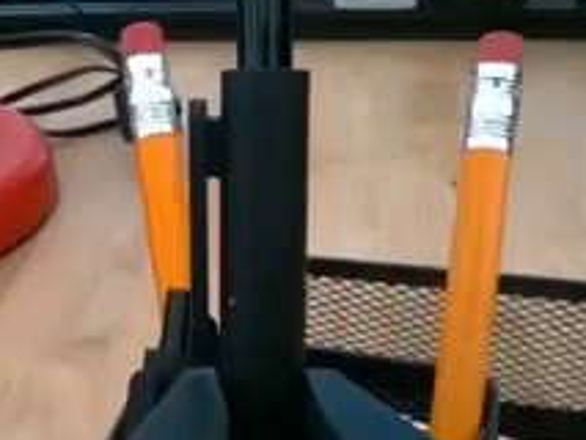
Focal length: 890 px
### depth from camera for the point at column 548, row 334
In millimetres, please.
approximately 250mm

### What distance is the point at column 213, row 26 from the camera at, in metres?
approximately 0.558m

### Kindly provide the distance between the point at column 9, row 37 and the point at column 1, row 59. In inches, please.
approximately 1.0in

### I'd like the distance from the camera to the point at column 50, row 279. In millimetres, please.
approximately 333mm

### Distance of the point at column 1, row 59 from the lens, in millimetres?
approximately 529mm

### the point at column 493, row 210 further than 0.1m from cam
yes

